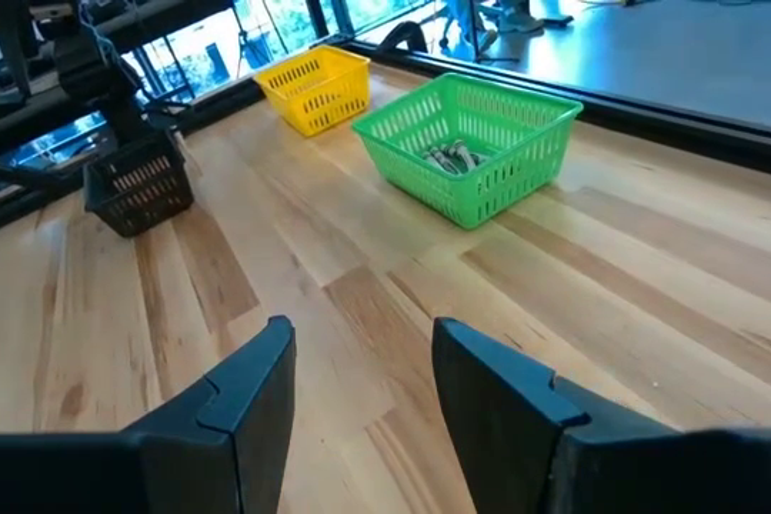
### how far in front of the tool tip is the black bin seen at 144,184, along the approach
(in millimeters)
373

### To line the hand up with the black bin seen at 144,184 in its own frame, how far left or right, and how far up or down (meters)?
left: 0.199, then down: 0.042

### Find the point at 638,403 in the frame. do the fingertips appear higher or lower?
higher

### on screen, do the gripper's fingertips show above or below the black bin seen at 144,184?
below

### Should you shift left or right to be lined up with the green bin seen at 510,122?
right

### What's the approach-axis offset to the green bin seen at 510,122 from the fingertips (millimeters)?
297

